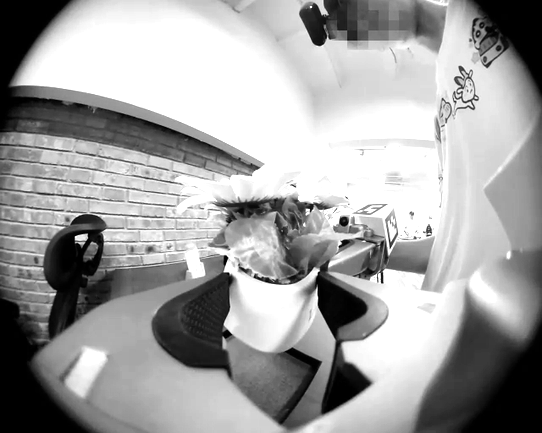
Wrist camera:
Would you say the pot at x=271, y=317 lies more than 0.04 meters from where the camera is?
Yes.
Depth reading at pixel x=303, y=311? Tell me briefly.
Approximately 0.077 meters.
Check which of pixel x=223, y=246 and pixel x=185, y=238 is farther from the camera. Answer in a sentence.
Pixel x=185, y=238 is further away.
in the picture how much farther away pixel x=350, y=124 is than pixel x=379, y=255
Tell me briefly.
Close to 1.235 meters.
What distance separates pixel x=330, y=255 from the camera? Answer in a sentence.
Pixel x=330, y=255 sits about 0.077 meters away.
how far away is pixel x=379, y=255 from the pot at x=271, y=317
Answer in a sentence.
The distance is about 0.159 meters.
